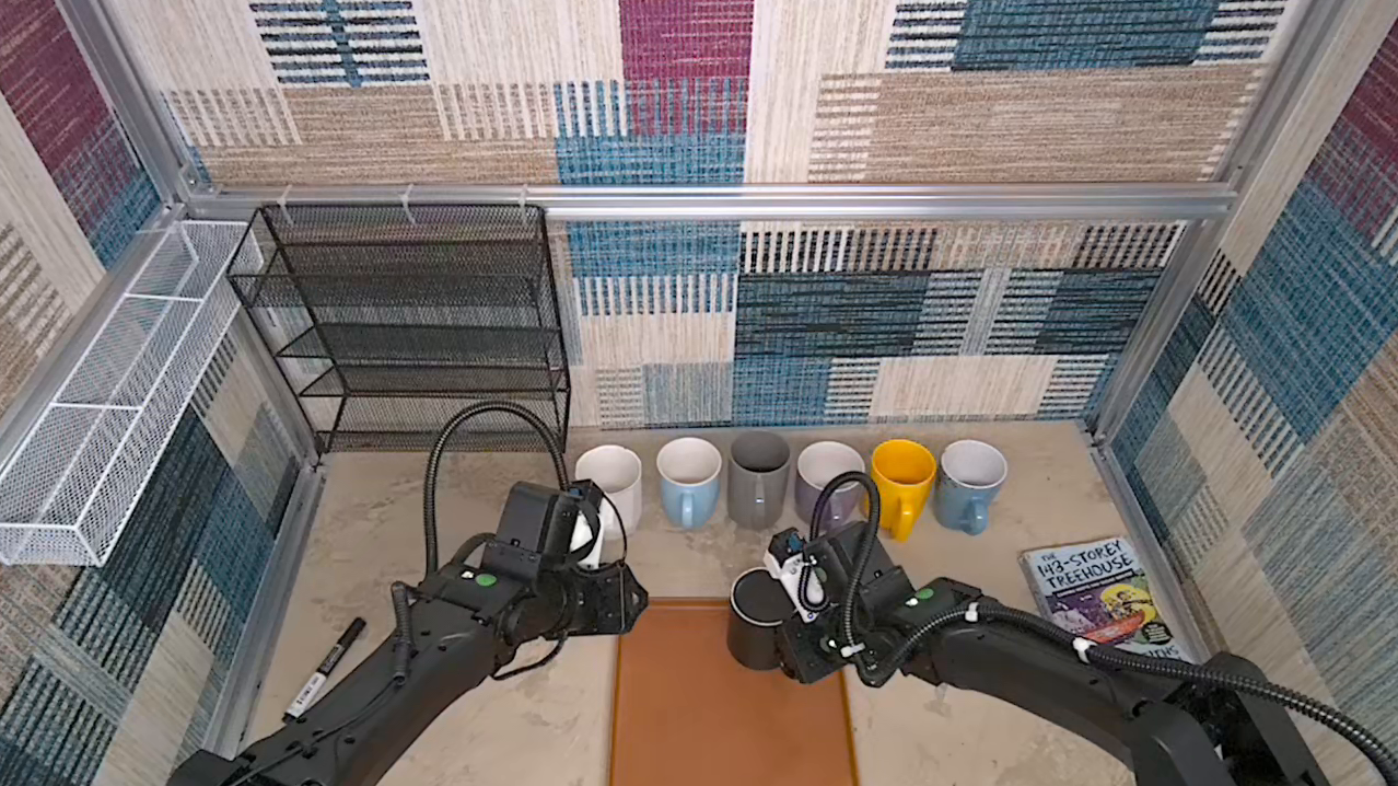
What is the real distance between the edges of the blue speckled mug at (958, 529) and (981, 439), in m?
0.12
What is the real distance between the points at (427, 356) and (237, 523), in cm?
33.3
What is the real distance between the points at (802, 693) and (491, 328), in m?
0.63
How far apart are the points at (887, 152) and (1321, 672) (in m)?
0.72
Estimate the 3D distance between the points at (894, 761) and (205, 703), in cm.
80.8
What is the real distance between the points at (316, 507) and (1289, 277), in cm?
122.4
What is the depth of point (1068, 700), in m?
0.55
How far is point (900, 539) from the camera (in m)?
1.05
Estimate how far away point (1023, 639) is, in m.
0.59
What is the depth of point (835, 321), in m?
1.14
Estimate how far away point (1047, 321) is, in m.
1.14
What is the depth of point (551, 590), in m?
0.71
